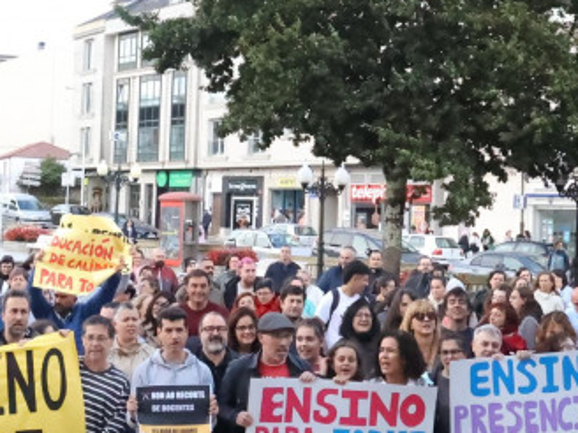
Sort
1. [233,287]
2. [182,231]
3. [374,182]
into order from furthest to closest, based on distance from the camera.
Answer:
[374,182], [182,231], [233,287]

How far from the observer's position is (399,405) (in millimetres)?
6892

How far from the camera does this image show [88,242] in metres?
11.3

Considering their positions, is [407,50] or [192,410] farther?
[407,50]

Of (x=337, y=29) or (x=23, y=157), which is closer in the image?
(x=337, y=29)

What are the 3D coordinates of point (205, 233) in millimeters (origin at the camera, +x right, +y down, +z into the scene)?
(-4207, 833, 53875)

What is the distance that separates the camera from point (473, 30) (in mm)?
20617

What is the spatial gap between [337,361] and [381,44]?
15.5 meters

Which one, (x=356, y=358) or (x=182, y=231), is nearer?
(x=356, y=358)

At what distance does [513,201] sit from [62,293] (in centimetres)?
3772

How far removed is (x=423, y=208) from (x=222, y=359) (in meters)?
43.3

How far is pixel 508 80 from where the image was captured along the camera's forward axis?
68.5 ft

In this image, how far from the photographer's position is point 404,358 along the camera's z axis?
6933 mm

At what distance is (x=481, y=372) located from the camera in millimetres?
7085

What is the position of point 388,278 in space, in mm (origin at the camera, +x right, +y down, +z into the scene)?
(1232, 781, 13847)

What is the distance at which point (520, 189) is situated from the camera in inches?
1844

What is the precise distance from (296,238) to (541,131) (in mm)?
14098

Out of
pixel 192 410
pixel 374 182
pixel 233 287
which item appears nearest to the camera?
pixel 192 410

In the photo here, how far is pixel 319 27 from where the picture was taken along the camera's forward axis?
21181mm

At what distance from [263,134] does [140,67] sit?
47.8 m

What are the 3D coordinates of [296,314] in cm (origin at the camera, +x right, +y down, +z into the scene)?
(6, 80, 900)

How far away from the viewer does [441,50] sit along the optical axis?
21.2 m

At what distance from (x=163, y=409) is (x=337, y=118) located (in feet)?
50.6
